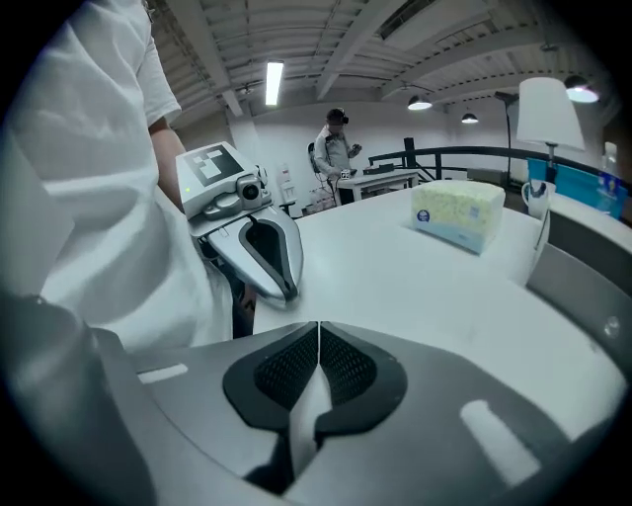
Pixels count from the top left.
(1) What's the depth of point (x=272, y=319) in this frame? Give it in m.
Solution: Its depth is about 0.146 m.
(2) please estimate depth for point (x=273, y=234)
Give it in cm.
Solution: Looks like 16.4 cm.
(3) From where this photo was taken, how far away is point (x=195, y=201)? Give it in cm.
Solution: About 12.1 cm.
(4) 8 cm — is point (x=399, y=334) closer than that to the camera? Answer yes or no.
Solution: no
